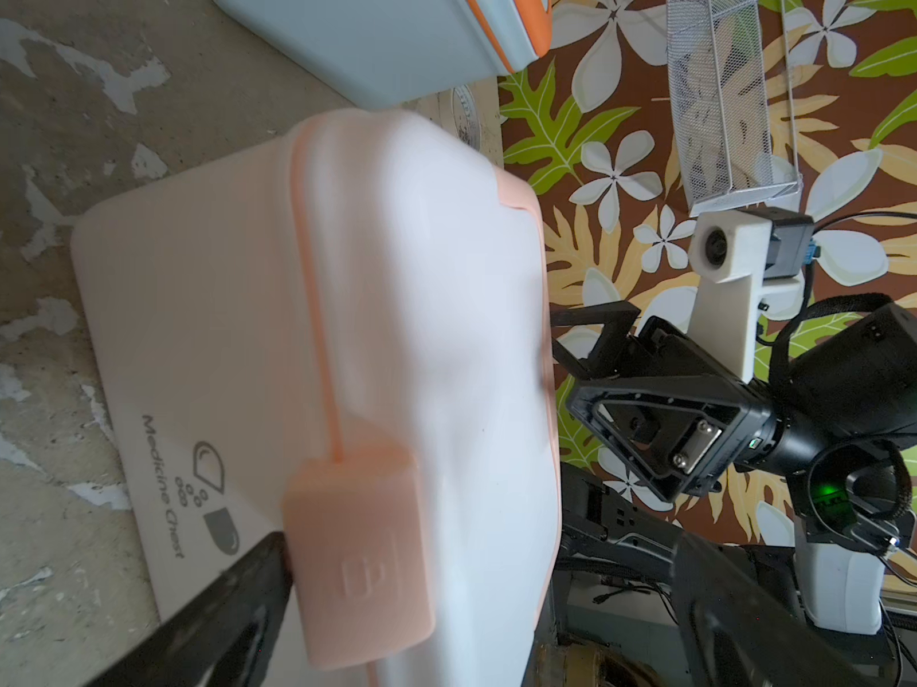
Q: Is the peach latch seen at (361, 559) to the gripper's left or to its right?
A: Relative to my fingers, the peach latch seen at (361, 559) is on my left.
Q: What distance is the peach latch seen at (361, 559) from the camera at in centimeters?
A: The depth at the peach latch seen at (361, 559) is 9.2 centimetres.
